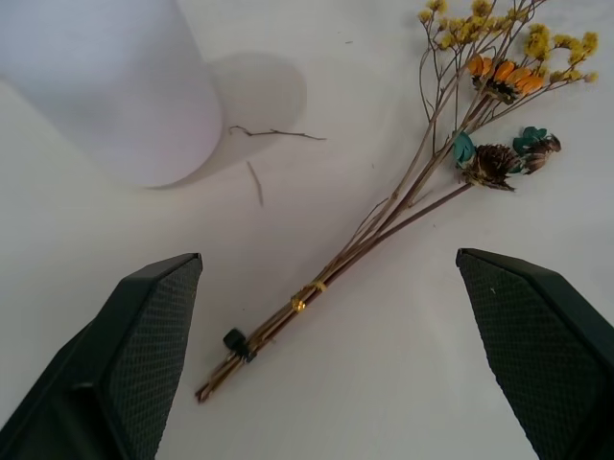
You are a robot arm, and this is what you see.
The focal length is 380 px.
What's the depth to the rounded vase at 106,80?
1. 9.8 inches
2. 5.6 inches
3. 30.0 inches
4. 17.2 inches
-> 2
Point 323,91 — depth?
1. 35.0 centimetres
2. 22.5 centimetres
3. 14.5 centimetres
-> 2
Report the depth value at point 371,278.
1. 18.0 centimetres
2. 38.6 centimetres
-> 1
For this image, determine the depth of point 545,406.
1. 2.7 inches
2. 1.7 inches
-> 1
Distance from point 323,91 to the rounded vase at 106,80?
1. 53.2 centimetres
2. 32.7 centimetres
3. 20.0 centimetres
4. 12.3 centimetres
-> 4
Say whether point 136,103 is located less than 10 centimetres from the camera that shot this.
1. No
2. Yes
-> 1
